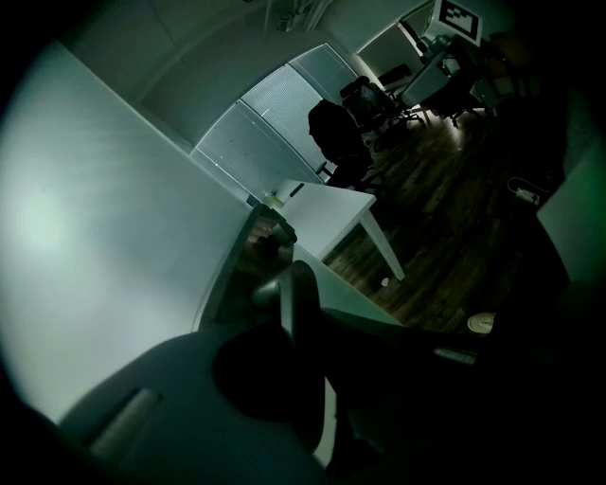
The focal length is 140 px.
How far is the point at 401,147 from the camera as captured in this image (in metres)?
1.647

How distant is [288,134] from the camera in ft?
7.181

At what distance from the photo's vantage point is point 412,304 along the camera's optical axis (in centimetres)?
74.6

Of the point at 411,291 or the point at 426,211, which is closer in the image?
the point at 411,291

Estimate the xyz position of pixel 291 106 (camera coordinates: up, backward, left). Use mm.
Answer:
(2324, -1975, 203)

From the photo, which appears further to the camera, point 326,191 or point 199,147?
point 199,147

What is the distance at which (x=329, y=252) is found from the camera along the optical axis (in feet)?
1.726

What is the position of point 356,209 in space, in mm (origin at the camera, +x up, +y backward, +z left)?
(107, -506, -199)

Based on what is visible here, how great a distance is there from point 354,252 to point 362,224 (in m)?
0.816

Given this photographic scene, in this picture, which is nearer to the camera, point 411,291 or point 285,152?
point 411,291

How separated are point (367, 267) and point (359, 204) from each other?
82.1 centimetres

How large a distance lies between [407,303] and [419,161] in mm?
1585

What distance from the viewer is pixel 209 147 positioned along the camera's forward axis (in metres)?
1.900

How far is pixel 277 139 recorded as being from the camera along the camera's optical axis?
7.156ft

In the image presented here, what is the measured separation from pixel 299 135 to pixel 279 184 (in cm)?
105.6

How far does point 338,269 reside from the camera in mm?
1373

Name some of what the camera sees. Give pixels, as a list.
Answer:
- glass (95, 218)

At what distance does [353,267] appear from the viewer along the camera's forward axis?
1257mm
